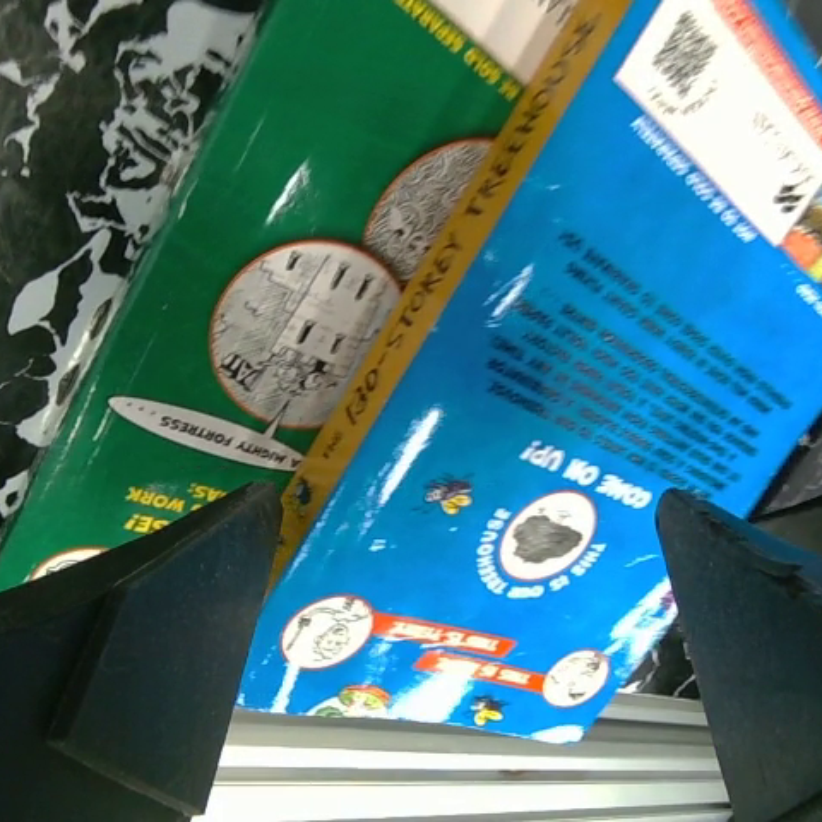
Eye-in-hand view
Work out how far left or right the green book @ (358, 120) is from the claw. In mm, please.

Left by 21 mm

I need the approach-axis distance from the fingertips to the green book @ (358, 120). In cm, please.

4.6 cm

